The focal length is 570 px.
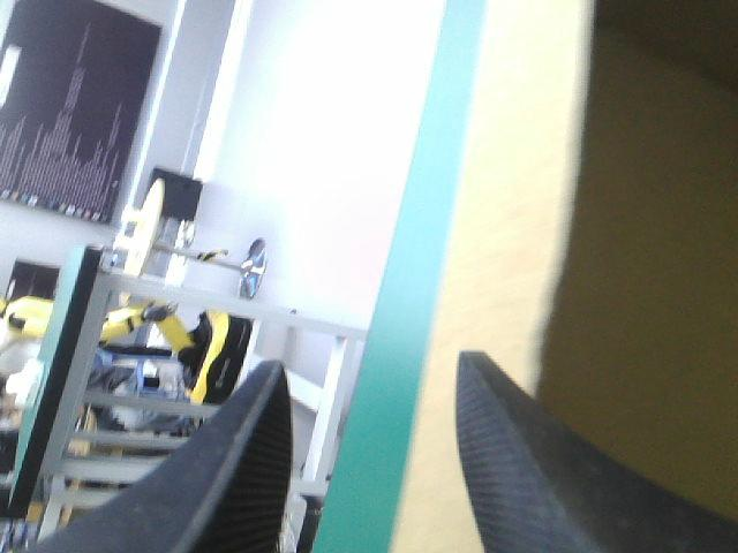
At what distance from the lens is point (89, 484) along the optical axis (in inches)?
64.92

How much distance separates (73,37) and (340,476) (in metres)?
5.84

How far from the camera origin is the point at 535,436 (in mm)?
83

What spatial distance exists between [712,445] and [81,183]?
18.619ft

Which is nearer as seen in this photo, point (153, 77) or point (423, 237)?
point (423, 237)

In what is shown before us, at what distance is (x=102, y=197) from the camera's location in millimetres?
5292

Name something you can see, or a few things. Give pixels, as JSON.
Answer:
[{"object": "brown box", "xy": [652, 254]}, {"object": "teal-green cover", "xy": [422, 230]}]

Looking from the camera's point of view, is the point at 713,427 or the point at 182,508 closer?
the point at 182,508

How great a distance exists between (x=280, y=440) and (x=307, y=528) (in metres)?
1.88

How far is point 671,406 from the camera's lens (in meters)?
0.35

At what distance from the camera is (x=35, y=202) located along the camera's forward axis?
5.07 m

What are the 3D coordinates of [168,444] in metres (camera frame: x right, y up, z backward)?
(-0.760, -0.765, -2.237)

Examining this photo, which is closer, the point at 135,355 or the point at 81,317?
the point at 81,317

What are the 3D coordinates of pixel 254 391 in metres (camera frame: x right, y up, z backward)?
(-0.019, -0.025, -0.100)

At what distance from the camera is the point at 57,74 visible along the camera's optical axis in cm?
524.5

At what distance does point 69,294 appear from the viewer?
5.426 ft

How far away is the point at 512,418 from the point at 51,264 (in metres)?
5.69

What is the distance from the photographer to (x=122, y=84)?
17.940ft
